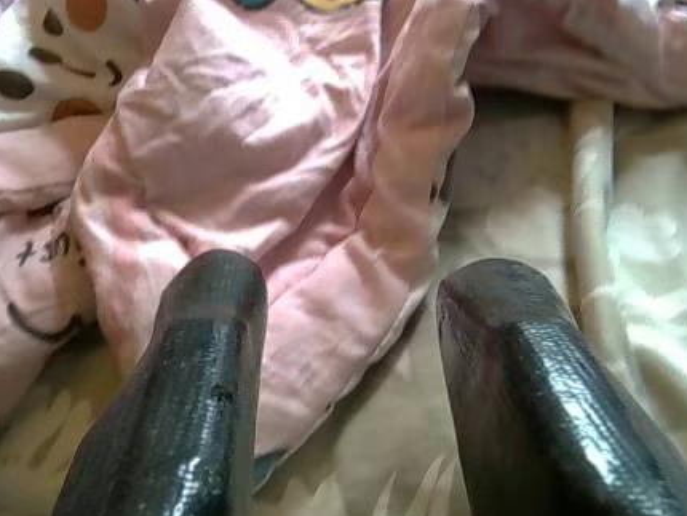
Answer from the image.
Pixel column 486, row 307 and pixel column 531, row 111: which one is nearer to the camera? pixel column 486, row 307
Measure the straight-line distance from pixel column 486, row 307 to pixel column 531, row 111. Report lengths in centimetres. 34.0 centimeters
Say whether pixel column 326, row 122 is located less than 20 centimeters from the camera that shot this. (yes/no) no
i need the depth for pixel column 531, row 131
Report lengths in centimetres. 38.7 centimeters
how far away is pixel column 174, row 91 from the camera in this shot
Report lengths in centimetres. 29.1 centimeters
